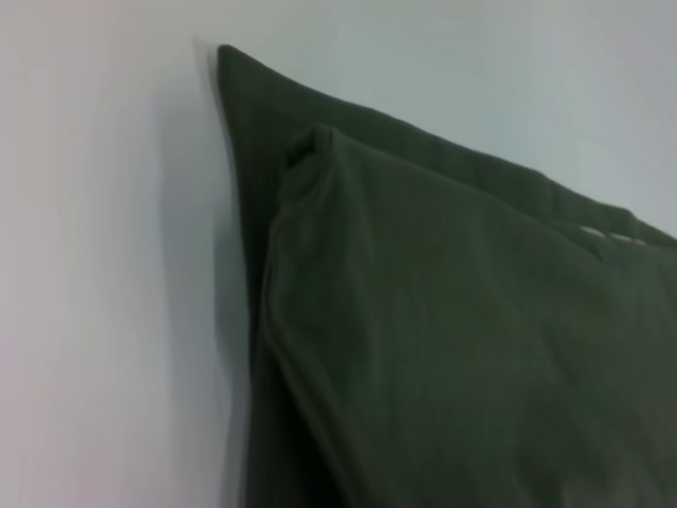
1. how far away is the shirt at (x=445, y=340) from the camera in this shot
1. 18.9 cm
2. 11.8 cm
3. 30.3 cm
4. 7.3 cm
3. 30.3 cm
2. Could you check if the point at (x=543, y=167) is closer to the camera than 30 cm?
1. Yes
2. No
2. No
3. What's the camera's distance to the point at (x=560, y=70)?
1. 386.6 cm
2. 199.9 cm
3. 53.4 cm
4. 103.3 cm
3. 53.4 cm
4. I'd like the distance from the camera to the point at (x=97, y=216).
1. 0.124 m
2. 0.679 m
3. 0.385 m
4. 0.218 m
4. 0.218 m
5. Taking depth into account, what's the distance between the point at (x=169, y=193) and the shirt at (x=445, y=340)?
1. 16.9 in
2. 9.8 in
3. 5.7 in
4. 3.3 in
3. 5.7 in
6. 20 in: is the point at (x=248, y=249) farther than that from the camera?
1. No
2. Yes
1. No
